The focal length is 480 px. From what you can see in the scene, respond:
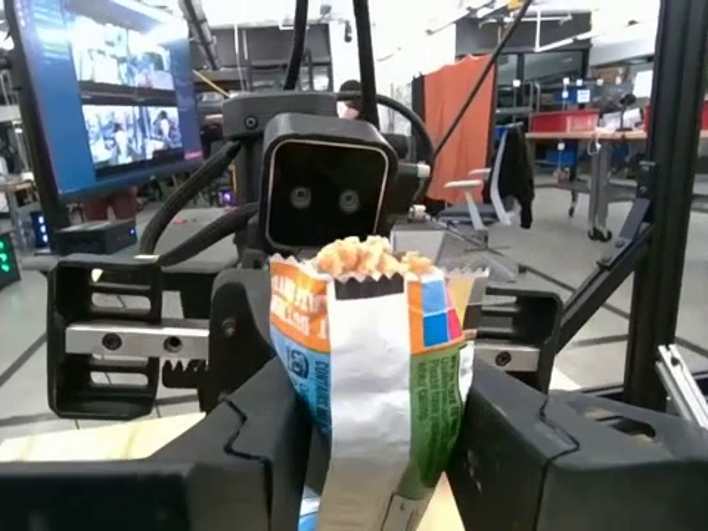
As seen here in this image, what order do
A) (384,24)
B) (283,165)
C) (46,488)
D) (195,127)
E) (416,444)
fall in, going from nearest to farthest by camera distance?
(46,488) → (416,444) → (283,165) → (195,127) → (384,24)

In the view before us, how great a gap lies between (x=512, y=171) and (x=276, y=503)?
3.638 meters

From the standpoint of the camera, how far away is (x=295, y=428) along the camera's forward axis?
0.077m

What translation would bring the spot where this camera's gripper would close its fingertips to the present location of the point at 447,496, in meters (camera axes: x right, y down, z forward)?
(0.087, 0.201, 0.350)

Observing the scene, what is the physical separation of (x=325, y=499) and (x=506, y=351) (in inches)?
4.79

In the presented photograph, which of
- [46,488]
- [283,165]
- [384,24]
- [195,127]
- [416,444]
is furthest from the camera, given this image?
[384,24]

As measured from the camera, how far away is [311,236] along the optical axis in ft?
0.640

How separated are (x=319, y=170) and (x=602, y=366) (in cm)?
255.9

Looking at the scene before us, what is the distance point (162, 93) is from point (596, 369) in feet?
7.275

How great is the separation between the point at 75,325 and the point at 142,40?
1150mm

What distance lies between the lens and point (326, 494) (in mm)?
80

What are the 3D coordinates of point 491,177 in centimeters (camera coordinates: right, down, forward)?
(96.0, -61.5, 342.7)

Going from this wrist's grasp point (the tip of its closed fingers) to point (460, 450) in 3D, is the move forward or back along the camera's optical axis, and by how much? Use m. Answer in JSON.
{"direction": "back", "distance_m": 0.024}

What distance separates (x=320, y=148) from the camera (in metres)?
0.177

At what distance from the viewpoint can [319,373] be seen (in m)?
0.075

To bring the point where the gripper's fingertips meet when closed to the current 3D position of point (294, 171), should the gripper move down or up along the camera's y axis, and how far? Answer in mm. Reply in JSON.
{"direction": "up", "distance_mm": 55}

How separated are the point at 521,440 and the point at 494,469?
1.1 cm

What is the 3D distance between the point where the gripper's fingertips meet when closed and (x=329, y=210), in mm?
92

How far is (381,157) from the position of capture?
0.602ft

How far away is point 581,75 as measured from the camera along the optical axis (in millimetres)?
5499

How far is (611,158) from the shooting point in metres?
4.258

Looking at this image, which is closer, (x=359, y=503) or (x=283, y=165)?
(x=359, y=503)

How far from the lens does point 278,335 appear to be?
86 mm

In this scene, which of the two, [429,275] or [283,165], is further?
[283,165]

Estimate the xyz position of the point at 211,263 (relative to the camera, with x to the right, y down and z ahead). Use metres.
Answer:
(-0.242, -0.004, 0.796)

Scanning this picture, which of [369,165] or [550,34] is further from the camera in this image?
[550,34]

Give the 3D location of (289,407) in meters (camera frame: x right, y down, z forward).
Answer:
(-0.010, 0.022, 0.073)
